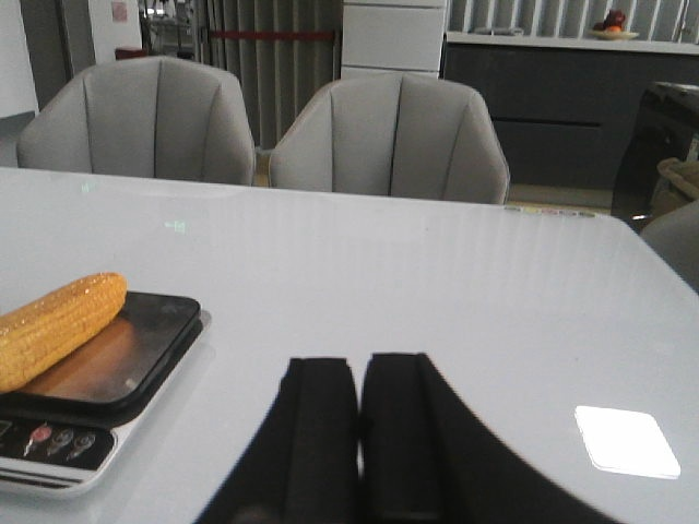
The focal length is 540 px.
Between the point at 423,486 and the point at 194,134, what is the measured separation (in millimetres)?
1190

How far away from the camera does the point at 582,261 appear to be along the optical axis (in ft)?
2.25

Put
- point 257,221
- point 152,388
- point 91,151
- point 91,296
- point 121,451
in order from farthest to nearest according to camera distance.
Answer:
point 91,151
point 257,221
point 91,296
point 152,388
point 121,451

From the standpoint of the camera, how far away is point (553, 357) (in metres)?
0.48

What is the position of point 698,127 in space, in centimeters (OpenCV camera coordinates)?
(110.2, -38.2, 169.7)

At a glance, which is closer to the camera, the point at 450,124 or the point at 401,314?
the point at 401,314

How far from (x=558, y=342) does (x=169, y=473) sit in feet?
1.16

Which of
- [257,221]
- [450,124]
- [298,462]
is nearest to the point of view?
[298,462]

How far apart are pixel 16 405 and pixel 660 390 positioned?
1.577 feet

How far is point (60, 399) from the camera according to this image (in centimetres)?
34.6

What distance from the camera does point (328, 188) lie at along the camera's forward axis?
1174 mm

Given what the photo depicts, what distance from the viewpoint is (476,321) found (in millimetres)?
534

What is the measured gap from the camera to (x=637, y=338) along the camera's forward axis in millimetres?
518

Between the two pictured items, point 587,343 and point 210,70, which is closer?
point 587,343

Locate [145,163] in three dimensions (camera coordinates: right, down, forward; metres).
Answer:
(-0.457, -0.196, 1.231)

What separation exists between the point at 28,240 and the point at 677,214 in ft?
2.81

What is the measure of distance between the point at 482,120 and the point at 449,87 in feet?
0.38

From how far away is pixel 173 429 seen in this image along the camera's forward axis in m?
0.37

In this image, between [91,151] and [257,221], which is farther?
[91,151]

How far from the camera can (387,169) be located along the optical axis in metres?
1.19

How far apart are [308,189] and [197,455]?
838 mm

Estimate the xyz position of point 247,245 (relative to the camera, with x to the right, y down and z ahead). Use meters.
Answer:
(-0.126, -0.005, 0.685)

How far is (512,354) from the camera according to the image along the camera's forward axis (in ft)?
1.59
